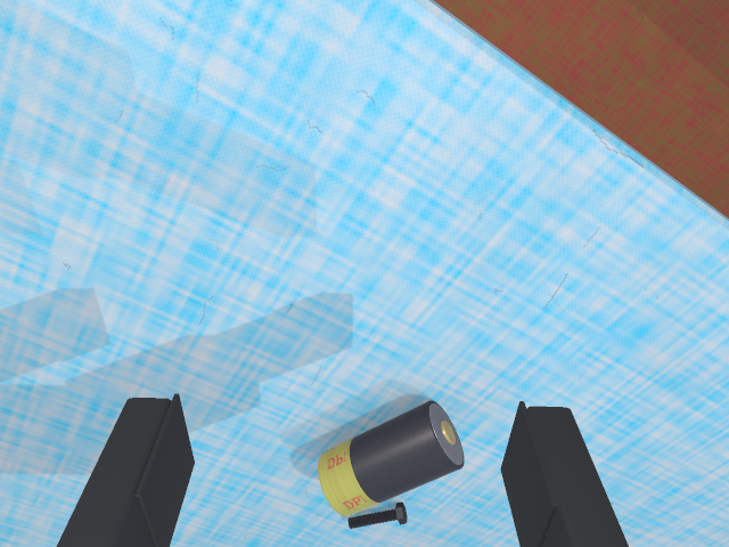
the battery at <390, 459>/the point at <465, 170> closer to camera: The point at <465, 170>
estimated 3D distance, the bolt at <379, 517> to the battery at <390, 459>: 66 millimeters
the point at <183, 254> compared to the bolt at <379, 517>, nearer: The point at <183, 254>
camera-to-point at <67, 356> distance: 188 millimeters
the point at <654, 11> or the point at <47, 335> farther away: The point at <654, 11>
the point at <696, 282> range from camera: 176 millimeters
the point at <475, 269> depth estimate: 172 millimeters
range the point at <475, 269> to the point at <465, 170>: 35 millimeters
